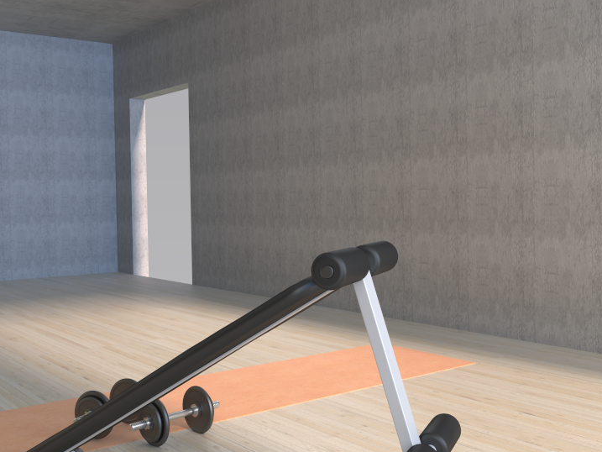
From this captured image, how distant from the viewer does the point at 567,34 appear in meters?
4.07

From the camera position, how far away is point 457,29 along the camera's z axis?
4.71 m

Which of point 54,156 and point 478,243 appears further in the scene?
point 54,156

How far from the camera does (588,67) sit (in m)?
3.98

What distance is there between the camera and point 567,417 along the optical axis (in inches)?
113

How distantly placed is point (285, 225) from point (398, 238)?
1.36 m

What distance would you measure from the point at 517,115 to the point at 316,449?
8.51 ft

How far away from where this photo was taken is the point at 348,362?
3.90m

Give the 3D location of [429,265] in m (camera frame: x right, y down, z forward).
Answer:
(0.86, 0.27, 4.98)

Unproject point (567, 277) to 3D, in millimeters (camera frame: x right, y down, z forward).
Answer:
(1495, 289, 4130)

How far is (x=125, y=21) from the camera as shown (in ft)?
26.0

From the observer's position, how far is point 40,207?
861cm

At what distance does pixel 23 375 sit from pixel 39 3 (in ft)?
15.1

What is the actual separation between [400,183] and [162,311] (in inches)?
83.9

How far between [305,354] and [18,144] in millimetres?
5613

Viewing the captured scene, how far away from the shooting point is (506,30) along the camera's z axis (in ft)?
14.4

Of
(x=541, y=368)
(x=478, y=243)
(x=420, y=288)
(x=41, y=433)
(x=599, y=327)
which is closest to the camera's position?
(x=41, y=433)

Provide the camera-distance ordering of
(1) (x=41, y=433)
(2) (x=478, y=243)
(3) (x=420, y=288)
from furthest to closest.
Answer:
(3) (x=420, y=288) > (2) (x=478, y=243) > (1) (x=41, y=433)

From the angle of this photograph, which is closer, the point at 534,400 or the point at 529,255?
the point at 534,400

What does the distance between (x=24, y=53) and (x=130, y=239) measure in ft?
7.90

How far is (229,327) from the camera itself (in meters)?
1.74

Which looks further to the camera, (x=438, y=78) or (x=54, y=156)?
(x=54, y=156)

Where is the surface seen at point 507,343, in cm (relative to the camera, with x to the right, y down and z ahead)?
(121, 68, 433)
